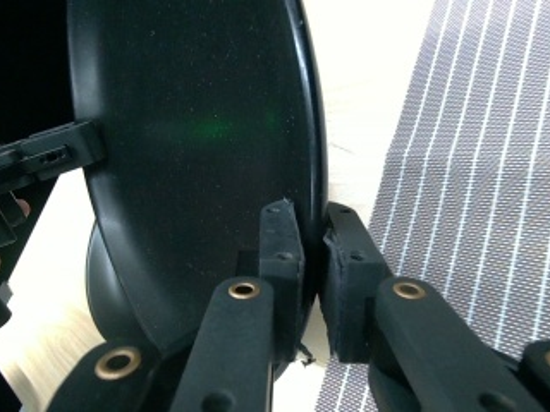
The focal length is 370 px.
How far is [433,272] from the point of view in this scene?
0.192 meters

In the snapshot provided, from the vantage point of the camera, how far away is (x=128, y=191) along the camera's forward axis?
0.742 feet

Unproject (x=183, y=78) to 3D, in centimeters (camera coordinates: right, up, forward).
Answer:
(-4.3, 6.0, 17.5)

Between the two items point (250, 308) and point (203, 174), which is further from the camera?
point (203, 174)

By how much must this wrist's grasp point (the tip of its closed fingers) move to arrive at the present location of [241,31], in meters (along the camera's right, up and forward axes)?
(-0.019, 0.065, 0.012)

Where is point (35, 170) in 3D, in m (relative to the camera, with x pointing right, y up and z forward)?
(-0.134, 0.020, 0.206)

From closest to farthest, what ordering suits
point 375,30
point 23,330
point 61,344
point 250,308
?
point 250,308 < point 375,30 < point 61,344 < point 23,330

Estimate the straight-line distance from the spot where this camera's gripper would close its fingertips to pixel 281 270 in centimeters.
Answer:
3.9

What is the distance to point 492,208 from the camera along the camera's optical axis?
187 mm

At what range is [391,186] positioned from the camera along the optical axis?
22.5cm

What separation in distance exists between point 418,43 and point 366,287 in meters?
0.232

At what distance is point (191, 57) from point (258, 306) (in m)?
0.137

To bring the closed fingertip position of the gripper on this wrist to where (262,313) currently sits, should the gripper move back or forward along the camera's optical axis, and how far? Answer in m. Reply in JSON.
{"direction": "back", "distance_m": 0.049}

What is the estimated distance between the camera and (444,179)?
207 mm

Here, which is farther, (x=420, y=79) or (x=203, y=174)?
(x=420, y=79)

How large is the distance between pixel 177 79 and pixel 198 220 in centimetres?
6.9

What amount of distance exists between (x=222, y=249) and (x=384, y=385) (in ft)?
0.362

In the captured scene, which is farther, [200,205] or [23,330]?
[23,330]

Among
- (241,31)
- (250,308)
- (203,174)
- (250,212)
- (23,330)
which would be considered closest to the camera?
(250,308)

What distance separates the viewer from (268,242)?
0.082 metres

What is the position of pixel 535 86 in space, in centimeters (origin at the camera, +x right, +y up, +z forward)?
(13.8, 6.3, 19.7)

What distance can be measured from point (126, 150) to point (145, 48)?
6.1 cm

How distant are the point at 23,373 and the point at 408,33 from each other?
1.600ft

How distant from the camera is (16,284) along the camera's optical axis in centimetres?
48.7

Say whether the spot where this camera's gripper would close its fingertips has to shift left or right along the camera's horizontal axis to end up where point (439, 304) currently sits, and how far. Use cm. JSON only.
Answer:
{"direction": "right", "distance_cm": 2.1}

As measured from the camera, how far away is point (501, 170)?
0.627 ft

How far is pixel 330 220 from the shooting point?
0.093m
